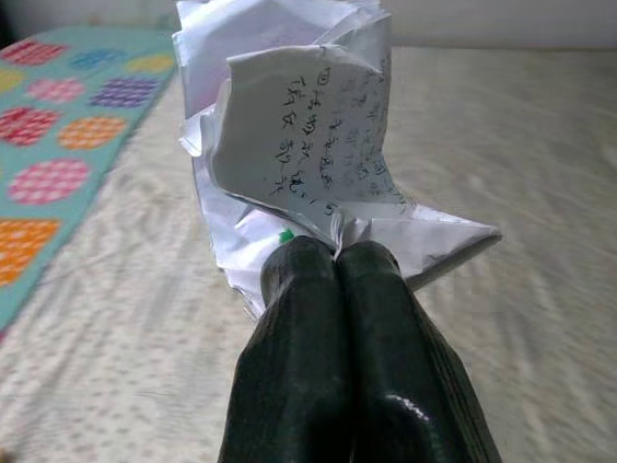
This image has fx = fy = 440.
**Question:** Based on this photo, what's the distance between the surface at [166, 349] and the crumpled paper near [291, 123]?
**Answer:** approx. 17.0 in

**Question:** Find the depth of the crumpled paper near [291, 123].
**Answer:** approx. 4.8 in

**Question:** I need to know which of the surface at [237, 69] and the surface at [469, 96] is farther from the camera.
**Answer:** the surface at [469, 96]

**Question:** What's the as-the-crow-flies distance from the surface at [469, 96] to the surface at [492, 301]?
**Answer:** approx. 23.0 in

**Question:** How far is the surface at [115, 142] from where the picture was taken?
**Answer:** approx. 32.2 in

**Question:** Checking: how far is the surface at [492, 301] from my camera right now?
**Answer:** approx. 21.8 in

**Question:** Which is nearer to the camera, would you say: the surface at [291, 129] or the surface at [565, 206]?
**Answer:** the surface at [291, 129]

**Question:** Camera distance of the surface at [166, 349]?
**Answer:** approx. 19.3 in

